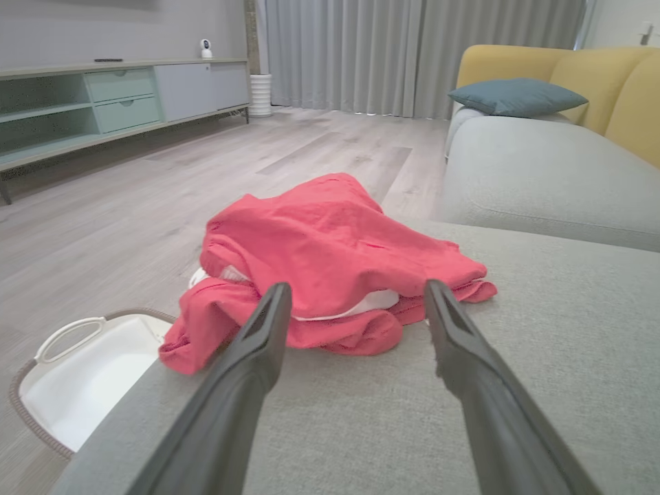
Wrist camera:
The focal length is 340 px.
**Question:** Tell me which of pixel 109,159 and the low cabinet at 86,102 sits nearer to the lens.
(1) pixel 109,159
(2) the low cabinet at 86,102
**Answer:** 2

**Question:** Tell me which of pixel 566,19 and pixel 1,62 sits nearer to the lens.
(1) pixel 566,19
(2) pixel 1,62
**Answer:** 2

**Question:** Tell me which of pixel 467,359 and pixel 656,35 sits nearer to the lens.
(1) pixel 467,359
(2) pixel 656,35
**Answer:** 1

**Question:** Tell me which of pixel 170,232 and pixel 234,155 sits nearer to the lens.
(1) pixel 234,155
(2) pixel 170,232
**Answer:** 2

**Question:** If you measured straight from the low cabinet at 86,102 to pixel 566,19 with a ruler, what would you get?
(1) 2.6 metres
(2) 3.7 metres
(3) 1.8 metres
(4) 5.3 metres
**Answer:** 2

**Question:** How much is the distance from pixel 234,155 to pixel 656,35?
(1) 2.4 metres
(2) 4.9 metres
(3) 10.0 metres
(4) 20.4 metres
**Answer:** 1

